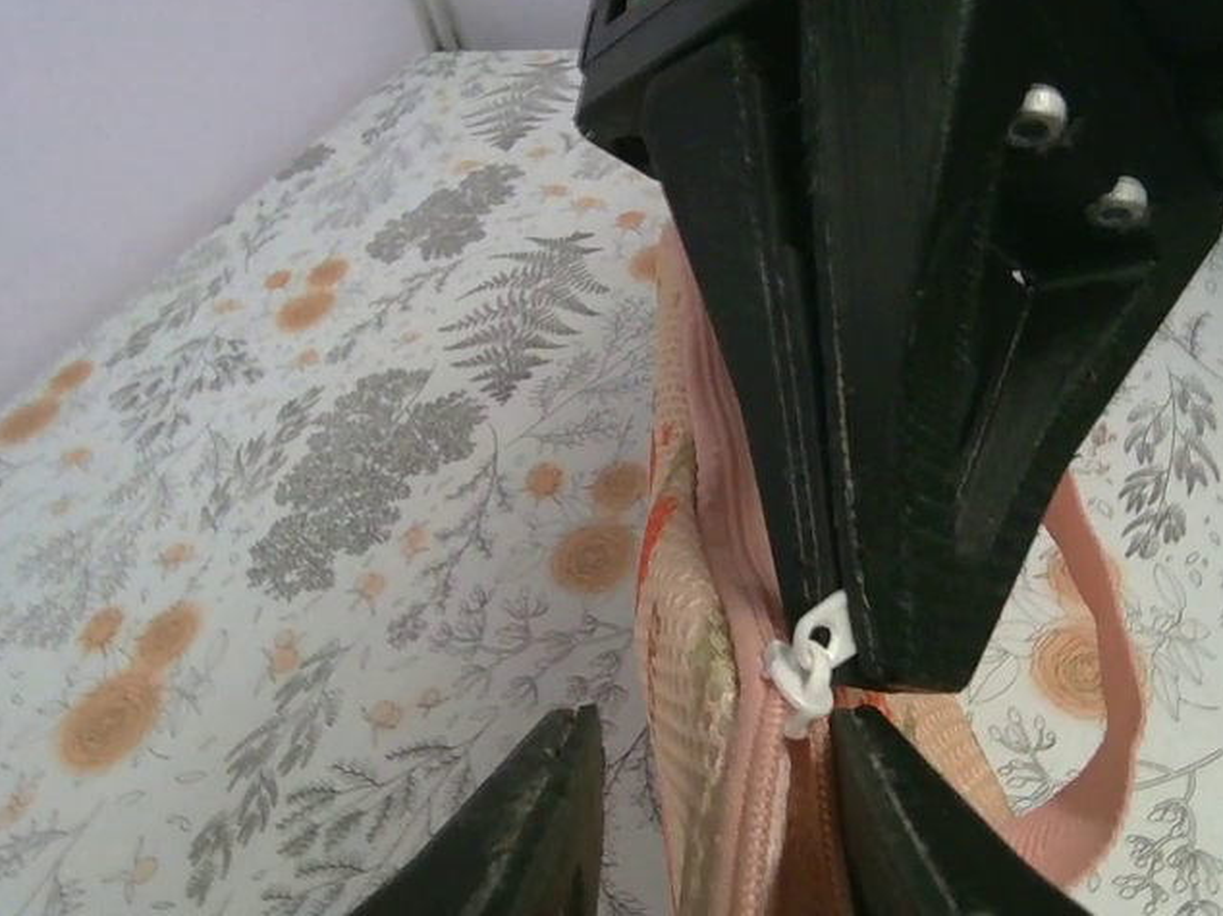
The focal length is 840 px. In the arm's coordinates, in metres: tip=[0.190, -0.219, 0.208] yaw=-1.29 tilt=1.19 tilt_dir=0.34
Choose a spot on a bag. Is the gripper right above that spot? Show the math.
Bag: pixel (745, 780)
Going straight down, the gripper lands at: (711, 752)
Offset right in the picture ≈ 0.003 m
Offset up in the picture ≈ -0.003 m
Picture right, in the arm's axes = (cos(yaw), sin(yaw)) = (cos(-1.29), sin(-1.29)) = (0.277, -0.961)
Picture up, in the arm's axes = (-sin(yaw), cos(yaw)) = (0.961, 0.277)
Move = offset right · picture right + offset up · picture up = 0.003 · (0.277, -0.961) + (-0.003) · (0.961, 0.277) = (-0.002, -0.004) m
Goal = tip + move = (0.190, -0.219) + (-0.002, -0.004) = (0.188, -0.223) m
Distance to move = √((-0.002)² + (-0.004)²) = 0.004 m
Lined up (within 0.02 m)? 0.004 < 0.02, so yes
